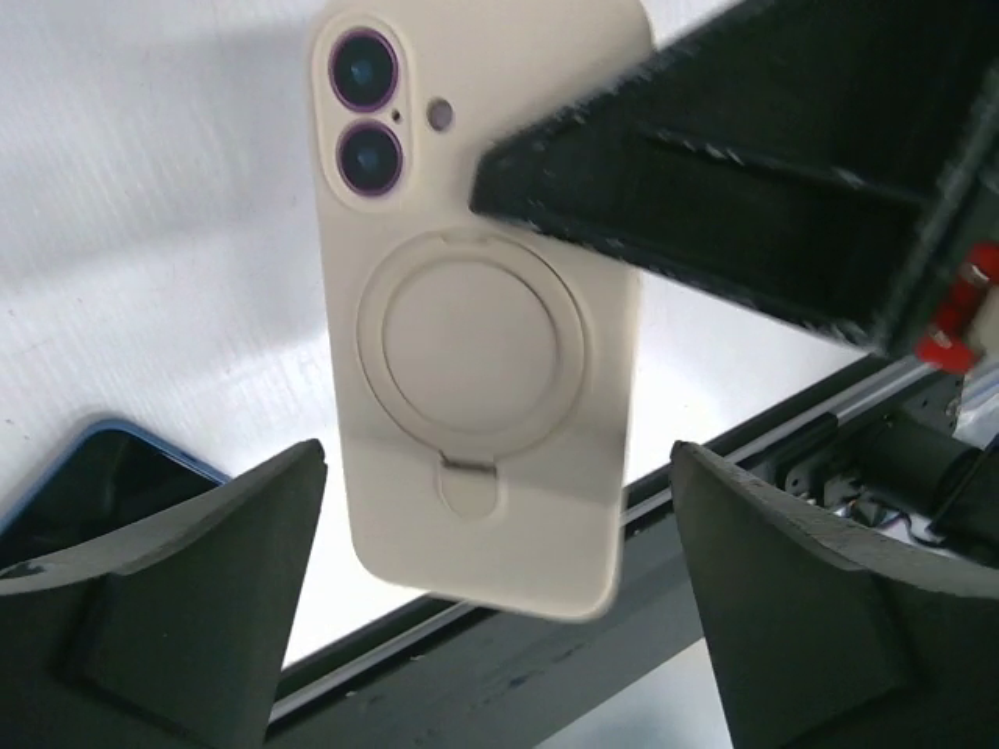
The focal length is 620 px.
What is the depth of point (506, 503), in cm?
15.5
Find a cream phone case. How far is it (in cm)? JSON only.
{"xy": [484, 334], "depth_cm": 13.8}
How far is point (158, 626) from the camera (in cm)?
8.0
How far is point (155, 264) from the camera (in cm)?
21.8
